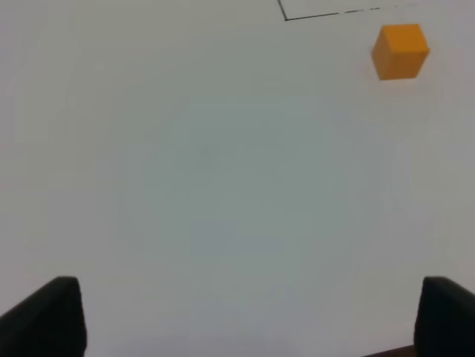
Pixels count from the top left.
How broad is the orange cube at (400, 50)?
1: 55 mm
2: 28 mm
1
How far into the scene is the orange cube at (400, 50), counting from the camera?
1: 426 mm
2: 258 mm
1
